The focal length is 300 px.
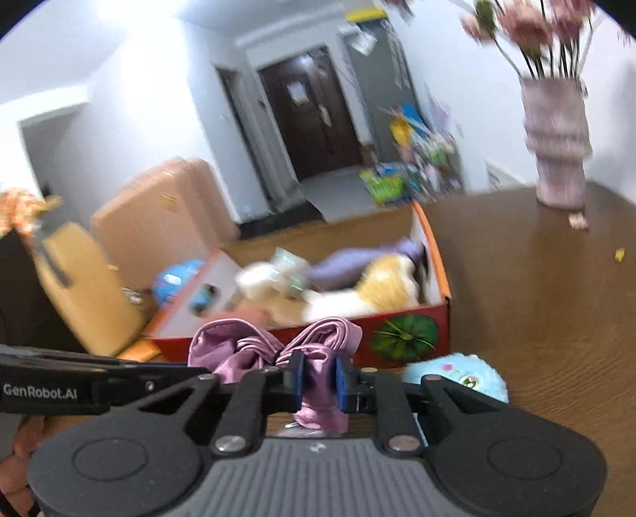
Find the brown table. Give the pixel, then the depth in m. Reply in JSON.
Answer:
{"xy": [536, 298], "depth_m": 0.256}

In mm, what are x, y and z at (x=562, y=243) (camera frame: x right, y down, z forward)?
(341, -61, 307)

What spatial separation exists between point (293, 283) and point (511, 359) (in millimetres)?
278

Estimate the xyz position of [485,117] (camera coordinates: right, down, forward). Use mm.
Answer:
(762, -778, 1036)

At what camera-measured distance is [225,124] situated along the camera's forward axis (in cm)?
278.3

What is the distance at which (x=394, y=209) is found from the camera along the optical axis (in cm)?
39.4

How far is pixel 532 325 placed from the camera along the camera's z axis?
233 millimetres

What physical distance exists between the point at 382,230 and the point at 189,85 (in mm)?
2859

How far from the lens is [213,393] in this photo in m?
0.08

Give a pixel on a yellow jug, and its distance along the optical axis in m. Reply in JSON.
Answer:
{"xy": [80, 294], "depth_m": 0.383}

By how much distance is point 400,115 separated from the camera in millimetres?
2115

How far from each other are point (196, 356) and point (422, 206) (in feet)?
1.69

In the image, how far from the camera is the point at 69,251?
36.0 cm

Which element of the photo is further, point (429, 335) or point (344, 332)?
point (429, 335)

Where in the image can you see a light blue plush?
(456, 376)

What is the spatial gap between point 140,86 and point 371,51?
2.31 m

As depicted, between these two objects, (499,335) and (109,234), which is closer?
(499,335)

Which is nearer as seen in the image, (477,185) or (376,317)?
(376,317)

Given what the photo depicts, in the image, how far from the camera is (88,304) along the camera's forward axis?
1.305 ft

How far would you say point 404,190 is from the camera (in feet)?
8.40
